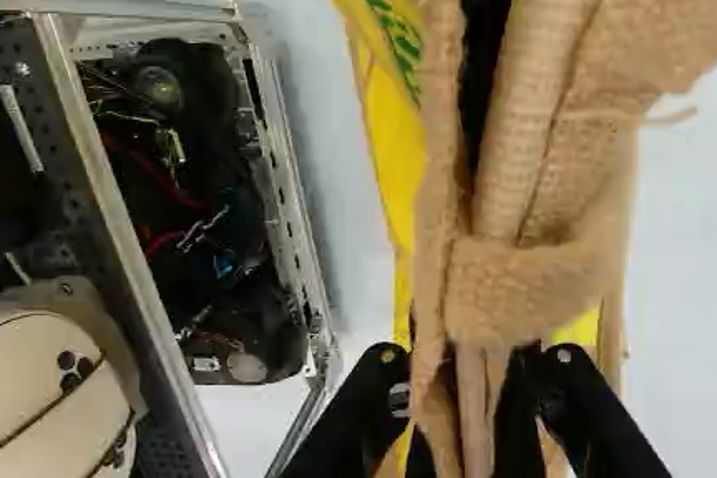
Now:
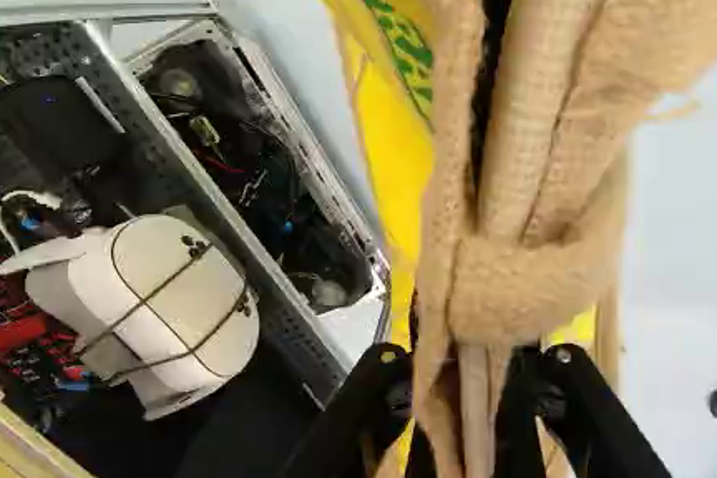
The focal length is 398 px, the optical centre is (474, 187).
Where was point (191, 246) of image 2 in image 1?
[69, 370]
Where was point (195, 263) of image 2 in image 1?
[64, 400]
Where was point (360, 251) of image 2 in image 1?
[304, 323]
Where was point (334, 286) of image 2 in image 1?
[256, 363]
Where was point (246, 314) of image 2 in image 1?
[115, 465]
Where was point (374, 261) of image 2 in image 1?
[314, 339]
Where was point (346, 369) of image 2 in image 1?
out of view
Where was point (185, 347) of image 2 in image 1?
out of view
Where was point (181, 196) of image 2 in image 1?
[90, 268]
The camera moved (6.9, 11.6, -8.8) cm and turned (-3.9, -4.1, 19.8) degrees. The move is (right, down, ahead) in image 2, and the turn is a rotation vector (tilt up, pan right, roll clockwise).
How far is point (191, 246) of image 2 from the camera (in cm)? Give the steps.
Same point in image 1: (69, 370)
Lens distortion: too large to triangulate
Estimated depth ≈ 34.6 cm
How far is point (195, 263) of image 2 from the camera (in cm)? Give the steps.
Same point in image 1: (64, 400)
Lens distortion: too large to triangulate
Estimated depth ≈ 33.9 cm
